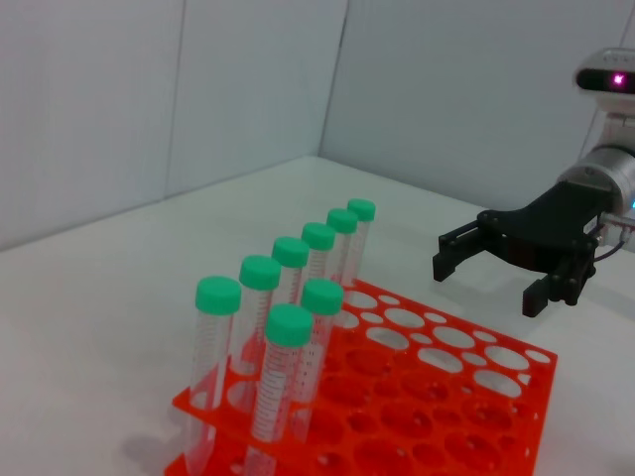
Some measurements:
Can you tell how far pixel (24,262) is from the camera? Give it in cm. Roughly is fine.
51 centimetres
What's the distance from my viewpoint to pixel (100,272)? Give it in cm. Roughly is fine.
52 centimetres
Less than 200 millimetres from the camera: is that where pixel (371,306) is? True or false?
False
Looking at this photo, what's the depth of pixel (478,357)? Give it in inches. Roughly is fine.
16 inches
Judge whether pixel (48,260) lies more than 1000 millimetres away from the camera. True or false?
False
